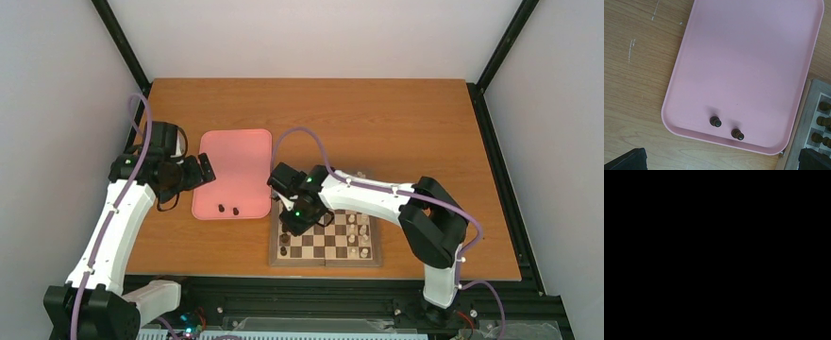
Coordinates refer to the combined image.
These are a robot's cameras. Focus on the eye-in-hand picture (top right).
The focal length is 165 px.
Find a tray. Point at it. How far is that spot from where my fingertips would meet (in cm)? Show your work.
Where the fingertips would meet: at (723, 158), depth ≈ 9.5 cm
Tray: at (748, 60), depth ≈ 27.6 cm
Ahead = object depth - fingertip depth = 27.6 - 9.5 = 18.1 cm
Right of the fingertips ≈ 4.4 cm
Down from the fingertips ≈ -9.9 cm
Straight-line distance = sqrt(ahead^2 + right^2 + down^2) = sqrt(18.1^2 + 4.4^2 + (-9.9)^2) = 21.1 cm
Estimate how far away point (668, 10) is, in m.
0.242
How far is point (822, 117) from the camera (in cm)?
28.2
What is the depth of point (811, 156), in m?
0.081
